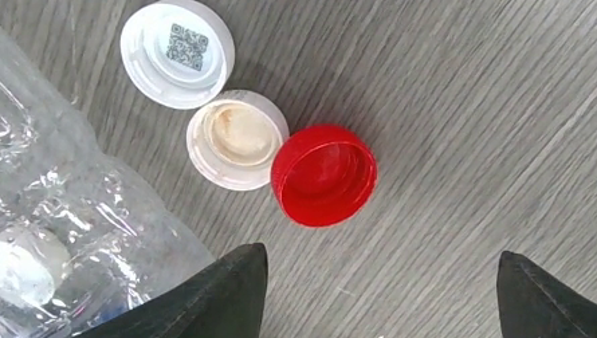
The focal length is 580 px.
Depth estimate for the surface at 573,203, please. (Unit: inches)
around 7.1 in

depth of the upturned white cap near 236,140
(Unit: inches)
around 7.4 in

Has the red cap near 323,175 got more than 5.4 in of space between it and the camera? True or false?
true

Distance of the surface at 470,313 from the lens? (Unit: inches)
around 8.4 in

